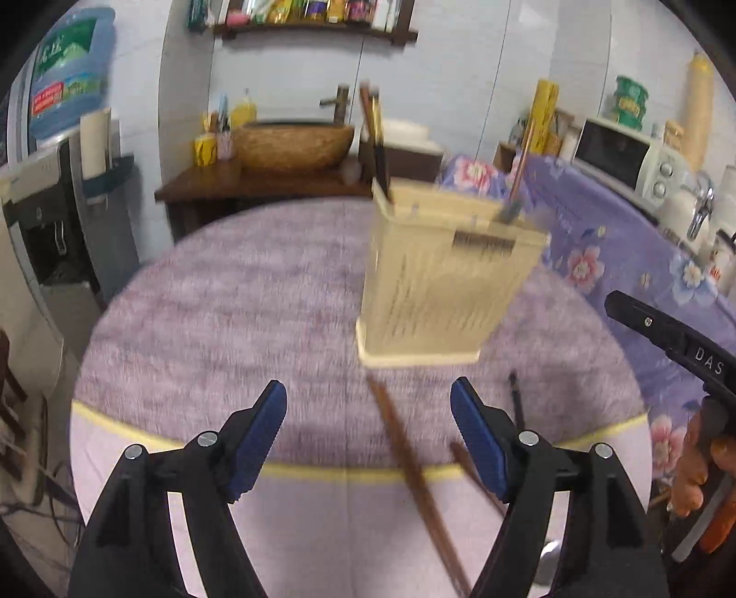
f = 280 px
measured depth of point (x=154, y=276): 30.9 centimetres
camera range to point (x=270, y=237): 41.9 centimetres
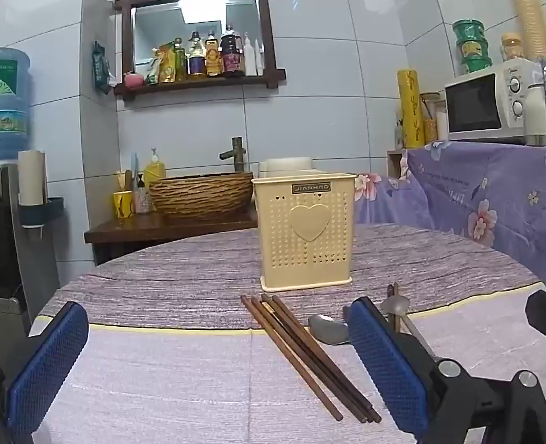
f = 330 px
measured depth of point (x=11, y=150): 76.7 centimetres
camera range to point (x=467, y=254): 50.1 centimetres
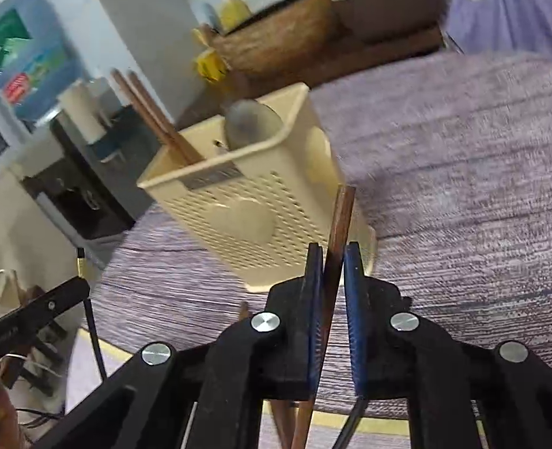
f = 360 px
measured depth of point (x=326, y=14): 72.7 centimetres
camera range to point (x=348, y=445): 20.2 centimetres
